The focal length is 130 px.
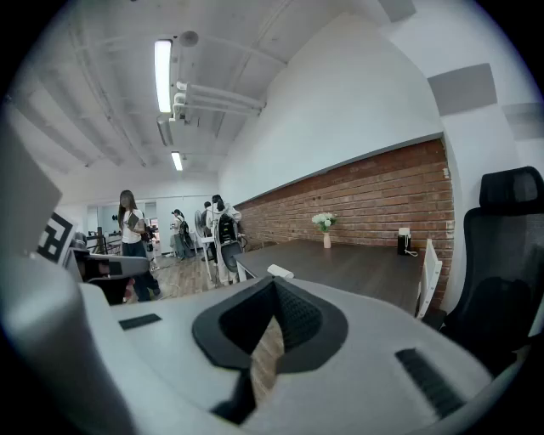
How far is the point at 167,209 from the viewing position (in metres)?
3.96

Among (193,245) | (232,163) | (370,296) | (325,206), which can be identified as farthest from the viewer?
(193,245)

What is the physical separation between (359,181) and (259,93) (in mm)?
2091

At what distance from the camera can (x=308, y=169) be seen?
1147mm

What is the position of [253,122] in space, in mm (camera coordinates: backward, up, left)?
(-2008, 1613, 344)

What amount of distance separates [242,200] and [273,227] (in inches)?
43.10

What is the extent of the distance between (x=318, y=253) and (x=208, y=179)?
5.19 metres

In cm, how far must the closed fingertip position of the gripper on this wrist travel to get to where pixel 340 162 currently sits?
102.1

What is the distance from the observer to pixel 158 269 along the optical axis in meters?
2.50

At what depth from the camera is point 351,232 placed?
96.7cm

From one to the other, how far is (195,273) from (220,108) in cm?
311.6

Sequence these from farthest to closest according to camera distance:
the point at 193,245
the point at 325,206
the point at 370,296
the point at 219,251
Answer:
the point at 193,245
the point at 219,251
the point at 325,206
the point at 370,296

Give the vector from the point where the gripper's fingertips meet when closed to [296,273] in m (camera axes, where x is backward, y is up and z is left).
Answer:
(-0.536, -0.270, -0.131)

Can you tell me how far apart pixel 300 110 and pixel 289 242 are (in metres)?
1.41

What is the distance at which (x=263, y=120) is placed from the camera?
5.670 feet

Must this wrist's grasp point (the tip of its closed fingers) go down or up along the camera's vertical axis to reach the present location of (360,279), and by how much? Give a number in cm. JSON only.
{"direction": "down", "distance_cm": 24.1}

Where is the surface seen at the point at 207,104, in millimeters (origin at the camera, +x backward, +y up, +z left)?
(-1420, 1595, 953)

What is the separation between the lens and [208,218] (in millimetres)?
1992

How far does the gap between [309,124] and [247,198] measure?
173.5 centimetres

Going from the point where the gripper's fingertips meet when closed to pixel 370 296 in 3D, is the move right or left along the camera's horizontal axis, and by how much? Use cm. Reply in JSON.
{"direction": "right", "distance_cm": 35.2}

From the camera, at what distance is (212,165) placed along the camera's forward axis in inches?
174.76

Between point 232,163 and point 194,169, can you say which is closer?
point 232,163

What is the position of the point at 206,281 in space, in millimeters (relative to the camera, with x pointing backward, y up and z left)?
(-2022, -1256, 1201)

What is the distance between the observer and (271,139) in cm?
159.2

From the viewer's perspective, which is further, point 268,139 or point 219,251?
point 219,251

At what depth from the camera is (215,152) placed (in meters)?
3.51

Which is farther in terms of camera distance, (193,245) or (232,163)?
(193,245)
